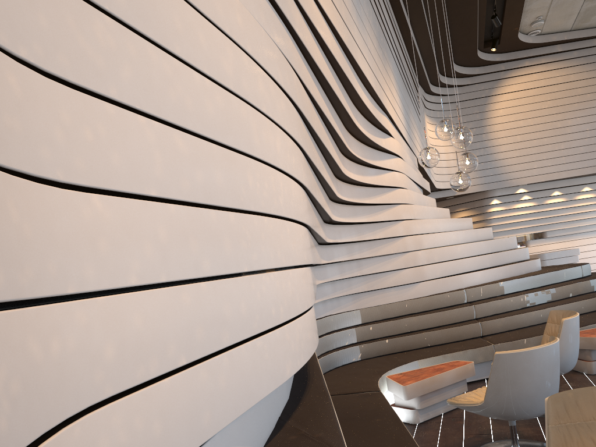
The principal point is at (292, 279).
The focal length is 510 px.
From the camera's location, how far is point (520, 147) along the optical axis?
1295cm

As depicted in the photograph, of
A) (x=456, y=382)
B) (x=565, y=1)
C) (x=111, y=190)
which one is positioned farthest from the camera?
(x=565, y=1)

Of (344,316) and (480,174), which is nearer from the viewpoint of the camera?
(344,316)

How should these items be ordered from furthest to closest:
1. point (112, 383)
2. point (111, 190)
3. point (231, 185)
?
point (231, 185) → point (111, 190) → point (112, 383)

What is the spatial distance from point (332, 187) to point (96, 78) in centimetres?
303

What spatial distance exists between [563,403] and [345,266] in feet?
10.8

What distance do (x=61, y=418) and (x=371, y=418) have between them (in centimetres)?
291

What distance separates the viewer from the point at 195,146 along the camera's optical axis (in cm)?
126

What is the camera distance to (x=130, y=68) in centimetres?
105

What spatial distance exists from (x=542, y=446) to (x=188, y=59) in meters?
3.36

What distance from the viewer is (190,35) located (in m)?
1.32

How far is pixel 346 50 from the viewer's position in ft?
11.8

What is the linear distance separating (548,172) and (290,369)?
1328 centimetres

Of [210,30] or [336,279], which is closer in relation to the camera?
[210,30]

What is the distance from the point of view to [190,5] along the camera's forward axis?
4.49ft

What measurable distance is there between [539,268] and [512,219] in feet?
23.1

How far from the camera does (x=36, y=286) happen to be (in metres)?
0.71

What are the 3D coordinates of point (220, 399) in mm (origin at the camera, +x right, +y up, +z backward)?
(-168, -285, -1214)

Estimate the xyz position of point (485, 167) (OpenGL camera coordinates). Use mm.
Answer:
(4915, 2843, -13061)

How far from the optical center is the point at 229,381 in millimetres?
1267

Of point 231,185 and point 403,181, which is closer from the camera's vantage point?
point 231,185

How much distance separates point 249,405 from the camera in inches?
53.2

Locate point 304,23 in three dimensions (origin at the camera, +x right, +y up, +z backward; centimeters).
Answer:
(6, 130, -261)
